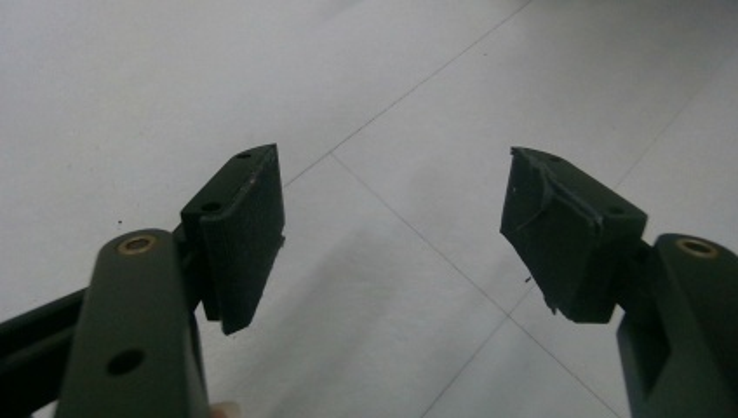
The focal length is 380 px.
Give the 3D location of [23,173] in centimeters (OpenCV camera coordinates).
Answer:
(-14.1, -1.5, 15.3)

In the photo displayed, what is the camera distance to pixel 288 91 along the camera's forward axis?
0.174 metres

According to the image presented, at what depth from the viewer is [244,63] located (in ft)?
0.597

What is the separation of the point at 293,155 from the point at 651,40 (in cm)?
18.9

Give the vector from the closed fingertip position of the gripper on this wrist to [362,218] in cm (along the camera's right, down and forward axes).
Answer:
(-0.7, 0.8, 3.7)

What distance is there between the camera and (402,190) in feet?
0.494

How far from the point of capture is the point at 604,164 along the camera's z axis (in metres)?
0.157

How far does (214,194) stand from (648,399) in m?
0.090

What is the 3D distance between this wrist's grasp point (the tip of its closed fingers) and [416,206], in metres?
0.042

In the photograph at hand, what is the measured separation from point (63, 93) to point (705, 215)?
0.280 m

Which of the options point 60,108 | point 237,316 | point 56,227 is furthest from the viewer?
point 60,108

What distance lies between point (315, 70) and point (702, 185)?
173mm

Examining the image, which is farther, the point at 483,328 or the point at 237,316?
the point at 483,328

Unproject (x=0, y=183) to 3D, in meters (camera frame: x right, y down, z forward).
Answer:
(-0.148, -0.010, 0.151)

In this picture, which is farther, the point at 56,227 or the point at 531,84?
the point at 531,84

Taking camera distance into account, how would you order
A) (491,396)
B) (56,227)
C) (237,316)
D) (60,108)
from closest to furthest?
(237,316)
(491,396)
(56,227)
(60,108)

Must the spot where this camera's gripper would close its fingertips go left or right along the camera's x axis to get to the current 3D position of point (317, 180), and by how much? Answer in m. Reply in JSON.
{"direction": "left", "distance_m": 0.025}

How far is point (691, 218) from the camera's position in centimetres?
14.6

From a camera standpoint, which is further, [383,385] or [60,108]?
[60,108]

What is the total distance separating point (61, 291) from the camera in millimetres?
132

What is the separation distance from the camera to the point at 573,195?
0.262ft

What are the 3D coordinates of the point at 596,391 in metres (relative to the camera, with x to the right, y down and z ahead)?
(0.072, 0.057, 0.118)

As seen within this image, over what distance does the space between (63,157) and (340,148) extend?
0.380ft

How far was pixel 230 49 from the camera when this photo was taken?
0.186 m

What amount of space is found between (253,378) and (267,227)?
53 millimetres

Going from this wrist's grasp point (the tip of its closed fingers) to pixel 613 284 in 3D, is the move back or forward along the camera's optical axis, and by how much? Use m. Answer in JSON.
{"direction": "back", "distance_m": 0.032}

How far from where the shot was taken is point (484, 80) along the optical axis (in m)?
0.177
